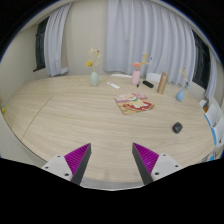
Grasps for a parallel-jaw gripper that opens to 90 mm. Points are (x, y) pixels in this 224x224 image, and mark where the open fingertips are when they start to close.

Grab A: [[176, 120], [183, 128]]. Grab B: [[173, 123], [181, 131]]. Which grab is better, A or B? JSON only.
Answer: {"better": "B", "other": "slips"}

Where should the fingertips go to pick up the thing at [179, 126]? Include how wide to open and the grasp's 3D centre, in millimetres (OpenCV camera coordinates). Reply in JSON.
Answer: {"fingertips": [[173, 123], [181, 132]], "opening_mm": 82, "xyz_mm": [403, 102, 422]}

